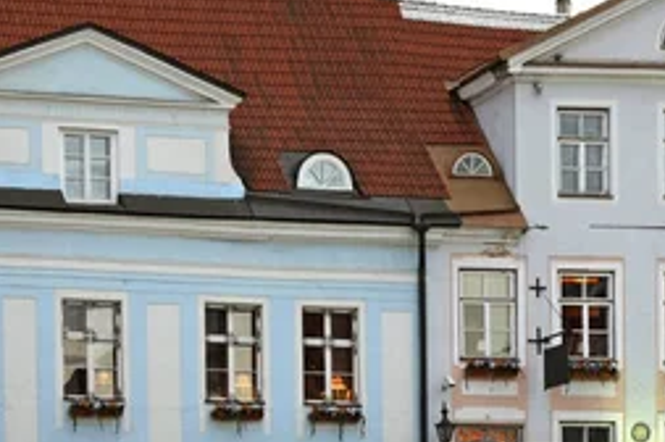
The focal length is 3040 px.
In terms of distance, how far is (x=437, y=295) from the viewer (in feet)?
162

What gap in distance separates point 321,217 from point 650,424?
6510 mm

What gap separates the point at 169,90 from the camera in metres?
48.2

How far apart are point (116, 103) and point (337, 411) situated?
599 centimetres

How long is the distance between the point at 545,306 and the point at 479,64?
5.27 metres

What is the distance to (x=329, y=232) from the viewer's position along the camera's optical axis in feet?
160

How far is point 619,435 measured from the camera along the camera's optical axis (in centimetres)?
4985

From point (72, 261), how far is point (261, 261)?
314cm

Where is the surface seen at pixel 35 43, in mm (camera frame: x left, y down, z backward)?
(4570, -2728, -46897)

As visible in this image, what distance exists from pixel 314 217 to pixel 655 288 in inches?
238

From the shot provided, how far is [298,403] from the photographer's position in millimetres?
48345

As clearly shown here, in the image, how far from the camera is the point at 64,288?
4725cm

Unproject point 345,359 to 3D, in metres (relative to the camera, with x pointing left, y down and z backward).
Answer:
(-0.21, 2.22, -48.86)

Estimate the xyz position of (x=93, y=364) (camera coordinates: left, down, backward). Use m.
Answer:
(3.74, 2.24, -47.45)

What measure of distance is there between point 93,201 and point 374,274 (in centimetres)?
476

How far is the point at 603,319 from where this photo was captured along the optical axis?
1973 inches

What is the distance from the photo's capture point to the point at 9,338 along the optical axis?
153 feet

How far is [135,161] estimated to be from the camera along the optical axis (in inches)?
1893
